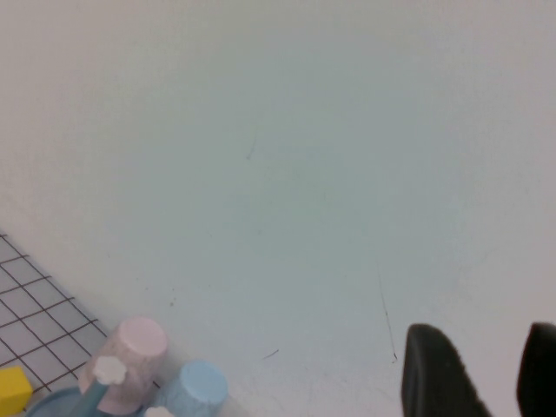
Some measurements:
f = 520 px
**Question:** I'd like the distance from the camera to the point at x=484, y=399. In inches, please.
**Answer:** Roughly 17.6 in from the viewpoint.

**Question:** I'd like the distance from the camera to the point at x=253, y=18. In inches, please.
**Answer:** Roughly 18.6 in from the viewpoint.

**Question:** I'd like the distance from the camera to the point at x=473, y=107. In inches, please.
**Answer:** Roughly 15.9 in from the viewpoint.

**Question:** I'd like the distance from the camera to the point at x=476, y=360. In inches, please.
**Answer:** Roughly 17.4 in from the viewpoint.

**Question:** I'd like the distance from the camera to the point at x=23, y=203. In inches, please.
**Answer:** Roughly 26.1 in from the viewpoint.

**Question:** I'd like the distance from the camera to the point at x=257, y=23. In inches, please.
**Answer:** Roughly 18.5 in from the viewpoint.

